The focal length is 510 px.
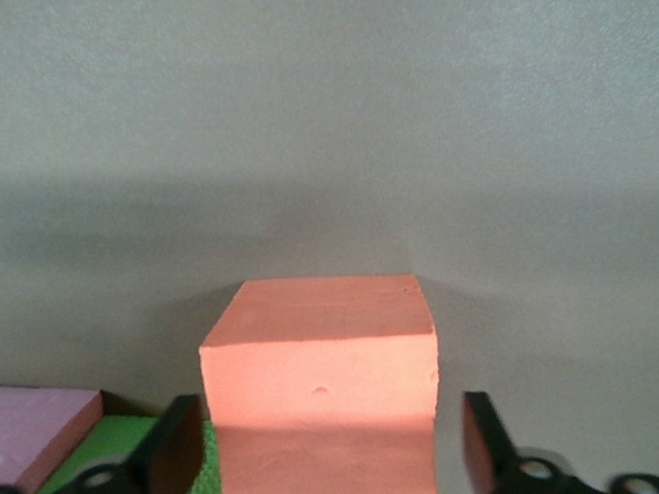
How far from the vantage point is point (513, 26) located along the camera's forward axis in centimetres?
16.5

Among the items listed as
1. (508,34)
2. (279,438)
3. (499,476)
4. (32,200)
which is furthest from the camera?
(32,200)

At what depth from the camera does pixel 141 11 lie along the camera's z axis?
170 millimetres

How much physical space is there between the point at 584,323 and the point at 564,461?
0.193 ft

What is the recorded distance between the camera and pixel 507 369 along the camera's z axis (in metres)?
0.193

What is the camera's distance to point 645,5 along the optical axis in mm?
161

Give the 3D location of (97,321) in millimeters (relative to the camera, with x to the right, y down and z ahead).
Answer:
(-87, 28, 199)

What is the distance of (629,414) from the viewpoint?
0.196 metres

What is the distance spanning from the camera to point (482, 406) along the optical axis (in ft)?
0.457

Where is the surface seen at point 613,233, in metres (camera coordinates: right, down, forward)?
(0.104, -0.005, 0.179)

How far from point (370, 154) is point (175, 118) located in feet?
0.220

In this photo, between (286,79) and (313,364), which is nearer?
(313,364)

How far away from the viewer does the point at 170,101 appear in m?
0.173

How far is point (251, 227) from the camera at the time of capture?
0.181 meters

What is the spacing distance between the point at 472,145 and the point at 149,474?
137 mm

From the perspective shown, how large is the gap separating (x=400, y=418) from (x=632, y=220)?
0.382 feet

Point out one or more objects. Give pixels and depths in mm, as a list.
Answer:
- green block (101, 449): 193 mm
- orange block (320, 354): 130 mm
- pink block (1, 432): 183 mm

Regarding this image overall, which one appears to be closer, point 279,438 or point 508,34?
point 279,438
